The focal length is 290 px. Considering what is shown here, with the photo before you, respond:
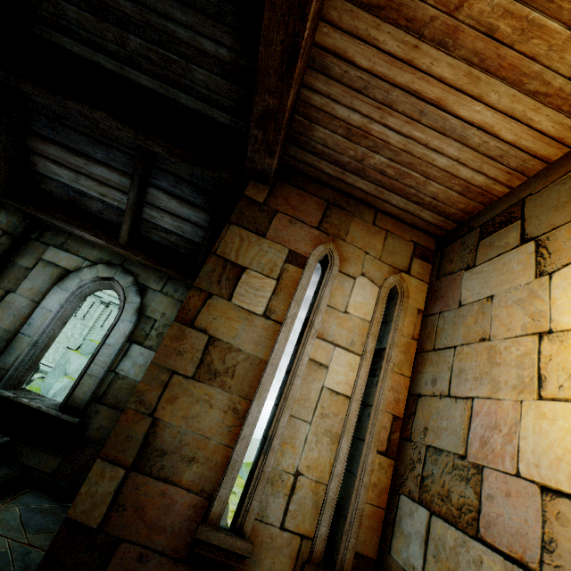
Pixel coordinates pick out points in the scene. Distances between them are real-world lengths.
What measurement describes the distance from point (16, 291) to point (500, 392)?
19.6ft

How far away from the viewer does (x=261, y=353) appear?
9.59 ft

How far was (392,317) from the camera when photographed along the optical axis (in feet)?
11.2

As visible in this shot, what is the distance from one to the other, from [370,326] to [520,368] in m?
1.41

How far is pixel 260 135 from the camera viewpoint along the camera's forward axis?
9.72ft

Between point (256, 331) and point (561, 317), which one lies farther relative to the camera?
point (256, 331)

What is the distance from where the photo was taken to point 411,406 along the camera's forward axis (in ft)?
9.70

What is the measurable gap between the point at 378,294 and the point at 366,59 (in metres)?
2.28

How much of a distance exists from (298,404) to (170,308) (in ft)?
9.08

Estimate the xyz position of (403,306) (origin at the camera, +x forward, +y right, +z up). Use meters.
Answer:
(3.40, 1.41, -0.25)

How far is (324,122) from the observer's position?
299 cm

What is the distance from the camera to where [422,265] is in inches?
146

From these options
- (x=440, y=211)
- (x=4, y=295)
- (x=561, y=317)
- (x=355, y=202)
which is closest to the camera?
(x=561, y=317)

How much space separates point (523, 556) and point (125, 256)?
17.2ft

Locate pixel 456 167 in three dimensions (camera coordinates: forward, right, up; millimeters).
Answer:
(2902, 1737, 1202)

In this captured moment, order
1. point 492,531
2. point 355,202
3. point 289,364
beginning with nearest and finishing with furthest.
point 492,531 → point 289,364 → point 355,202

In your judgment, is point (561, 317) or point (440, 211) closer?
point (561, 317)

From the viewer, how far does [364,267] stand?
3.52 m

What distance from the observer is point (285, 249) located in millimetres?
3365

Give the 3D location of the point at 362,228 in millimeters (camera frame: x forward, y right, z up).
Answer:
(3697, 999, 734)

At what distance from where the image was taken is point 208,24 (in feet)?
8.41

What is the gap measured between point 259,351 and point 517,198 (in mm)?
2940
